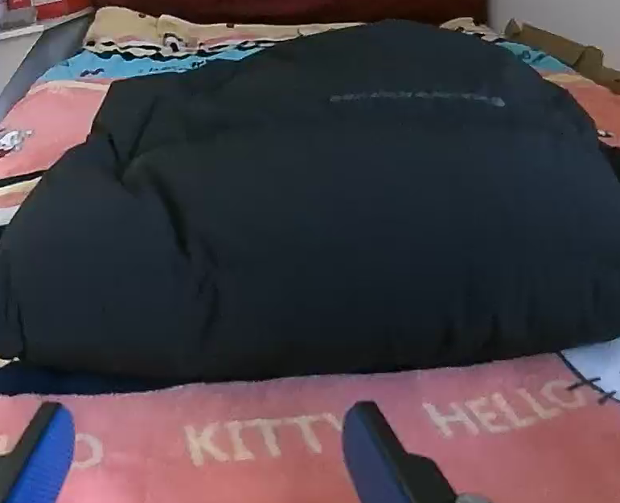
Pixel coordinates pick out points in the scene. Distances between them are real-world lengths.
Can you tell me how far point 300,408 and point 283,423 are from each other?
0.047 feet

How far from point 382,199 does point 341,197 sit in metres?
0.022

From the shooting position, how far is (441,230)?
0.260 m

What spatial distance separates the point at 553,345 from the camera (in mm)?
296

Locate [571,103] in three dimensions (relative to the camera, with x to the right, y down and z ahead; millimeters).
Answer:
(248, -136, 399)

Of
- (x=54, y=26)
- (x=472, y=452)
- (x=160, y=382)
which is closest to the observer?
(x=472, y=452)

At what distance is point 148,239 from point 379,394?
0.516 ft

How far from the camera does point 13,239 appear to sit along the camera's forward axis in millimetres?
245

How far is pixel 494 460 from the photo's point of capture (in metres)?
0.238

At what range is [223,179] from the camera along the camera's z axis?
0.262 m

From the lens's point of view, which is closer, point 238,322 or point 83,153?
point 238,322

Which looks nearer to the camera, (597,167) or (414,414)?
(414,414)

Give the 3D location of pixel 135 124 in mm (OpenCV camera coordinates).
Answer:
(-127, -97, 345)

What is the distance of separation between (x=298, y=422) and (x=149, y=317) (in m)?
0.100

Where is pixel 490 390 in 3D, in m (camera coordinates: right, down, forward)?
(0.115, 0.083, 0.284)

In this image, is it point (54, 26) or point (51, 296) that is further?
point (54, 26)

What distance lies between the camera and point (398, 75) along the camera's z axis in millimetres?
321

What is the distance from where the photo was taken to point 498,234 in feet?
0.872

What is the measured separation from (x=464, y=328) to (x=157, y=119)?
0.247m

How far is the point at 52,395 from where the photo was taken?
261 millimetres

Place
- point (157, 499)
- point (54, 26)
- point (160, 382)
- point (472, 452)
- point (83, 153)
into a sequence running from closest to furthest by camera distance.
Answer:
point (157, 499) < point (472, 452) < point (160, 382) < point (83, 153) < point (54, 26)

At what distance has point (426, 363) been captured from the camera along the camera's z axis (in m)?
0.290

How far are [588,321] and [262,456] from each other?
22.3 cm
